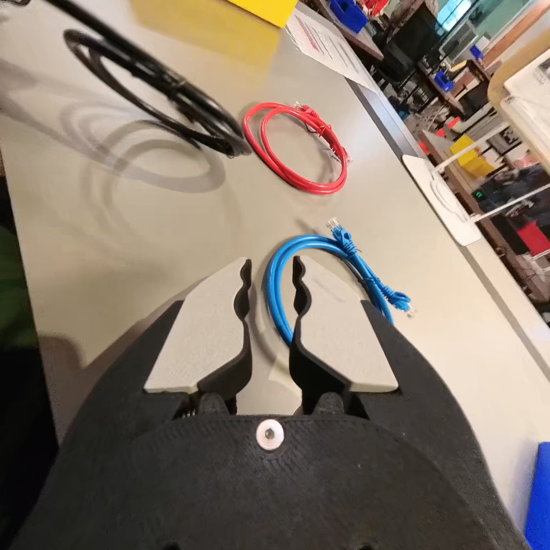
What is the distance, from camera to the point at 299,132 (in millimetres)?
321

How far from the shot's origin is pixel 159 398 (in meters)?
0.061

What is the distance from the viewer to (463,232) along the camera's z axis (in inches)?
18.76

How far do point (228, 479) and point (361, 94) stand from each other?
718 millimetres

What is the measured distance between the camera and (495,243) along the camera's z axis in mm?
1332

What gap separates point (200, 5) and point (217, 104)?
37.3 centimetres

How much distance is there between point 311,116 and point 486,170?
6.494 feet

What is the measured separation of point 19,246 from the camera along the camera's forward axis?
122 millimetres

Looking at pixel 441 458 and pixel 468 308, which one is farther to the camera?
pixel 468 308

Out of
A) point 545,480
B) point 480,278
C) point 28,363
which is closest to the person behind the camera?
point 28,363

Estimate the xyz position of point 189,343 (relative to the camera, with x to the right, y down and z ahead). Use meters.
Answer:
(-0.028, 0.022, 0.075)

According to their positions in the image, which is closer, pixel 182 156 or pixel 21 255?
pixel 21 255

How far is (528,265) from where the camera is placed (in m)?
1.289

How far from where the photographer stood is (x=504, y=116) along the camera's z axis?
1.448 ft

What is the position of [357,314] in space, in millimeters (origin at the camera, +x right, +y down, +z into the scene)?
(31, 15, 87)

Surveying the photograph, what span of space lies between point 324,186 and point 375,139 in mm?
301

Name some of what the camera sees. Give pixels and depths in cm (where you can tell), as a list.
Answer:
- grey table (149, 238): 15.7 cm
- coiled black cable (166, 86)
- clear stand (440, 193)
- coiled red ethernet cord (297, 149)
- yellow box (220, 17): 34.7 cm
- coiled blue ethernet cord (276, 297)

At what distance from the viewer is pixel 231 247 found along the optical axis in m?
0.188
